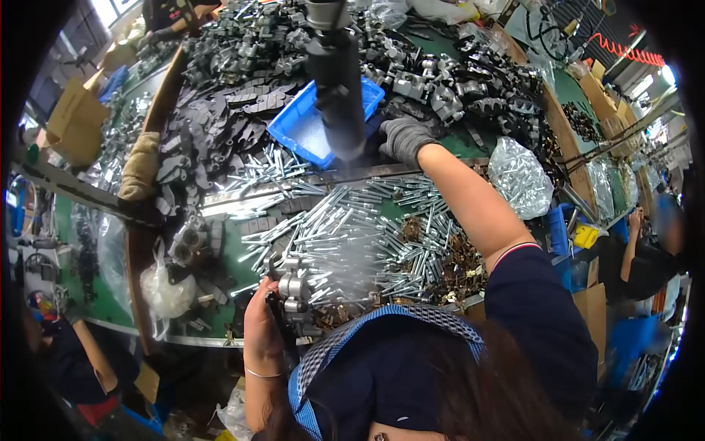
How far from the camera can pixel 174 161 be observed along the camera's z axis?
34.9cm

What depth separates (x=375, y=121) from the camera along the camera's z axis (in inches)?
17.25

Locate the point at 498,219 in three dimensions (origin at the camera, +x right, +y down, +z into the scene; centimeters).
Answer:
(19.3, -0.1, 25.6)

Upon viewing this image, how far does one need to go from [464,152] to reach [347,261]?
0.348m

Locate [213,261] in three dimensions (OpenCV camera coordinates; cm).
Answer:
(-27.2, 8.1, 37.1)

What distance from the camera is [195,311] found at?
1.112 feet

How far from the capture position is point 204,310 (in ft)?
1.147

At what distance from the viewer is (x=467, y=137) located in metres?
0.467

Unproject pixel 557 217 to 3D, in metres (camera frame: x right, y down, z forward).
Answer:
(0.530, -0.008, 0.408)

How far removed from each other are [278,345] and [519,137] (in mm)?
742

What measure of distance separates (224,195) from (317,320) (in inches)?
11.89

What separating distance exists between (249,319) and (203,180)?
0.988 ft

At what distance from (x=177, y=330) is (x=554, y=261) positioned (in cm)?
93.5

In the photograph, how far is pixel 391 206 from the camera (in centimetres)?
41.8

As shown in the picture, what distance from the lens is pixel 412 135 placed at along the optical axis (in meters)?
0.332

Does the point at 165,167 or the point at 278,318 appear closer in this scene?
the point at 278,318

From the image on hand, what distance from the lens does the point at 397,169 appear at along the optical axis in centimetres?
43.0

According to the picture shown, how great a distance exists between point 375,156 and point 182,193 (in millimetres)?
416

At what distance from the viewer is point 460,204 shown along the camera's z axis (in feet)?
1.006

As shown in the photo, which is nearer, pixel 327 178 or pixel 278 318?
pixel 278 318
